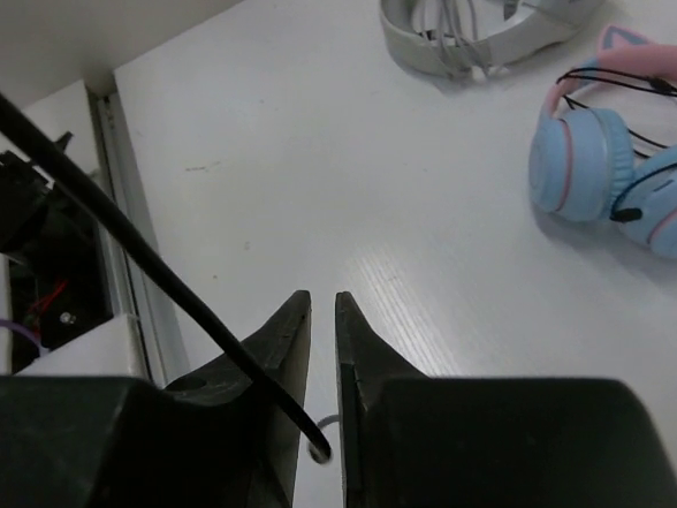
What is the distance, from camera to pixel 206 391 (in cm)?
7.0

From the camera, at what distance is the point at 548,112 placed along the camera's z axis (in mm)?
349

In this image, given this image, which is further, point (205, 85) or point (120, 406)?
point (205, 85)

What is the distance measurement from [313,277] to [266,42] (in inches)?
13.53

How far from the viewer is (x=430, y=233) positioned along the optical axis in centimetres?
38.0

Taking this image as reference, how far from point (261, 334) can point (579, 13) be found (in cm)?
44.8

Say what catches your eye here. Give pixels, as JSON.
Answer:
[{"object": "cable", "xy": [134, 247]}]

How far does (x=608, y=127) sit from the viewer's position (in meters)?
0.297

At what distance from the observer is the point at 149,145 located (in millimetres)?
525

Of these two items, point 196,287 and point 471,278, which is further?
point 196,287

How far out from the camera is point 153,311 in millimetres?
416

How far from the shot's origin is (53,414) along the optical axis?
0.106 feet

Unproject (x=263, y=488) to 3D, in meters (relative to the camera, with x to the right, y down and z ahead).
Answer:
(-0.012, 0.038, 0.073)

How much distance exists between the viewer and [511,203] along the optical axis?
374 millimetres

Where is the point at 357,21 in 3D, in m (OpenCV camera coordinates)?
(0.023, -0.282, 0.539)

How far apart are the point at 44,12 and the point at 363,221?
477mm

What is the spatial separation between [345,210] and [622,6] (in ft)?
1.154

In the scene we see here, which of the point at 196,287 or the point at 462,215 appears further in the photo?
the point at 196,287
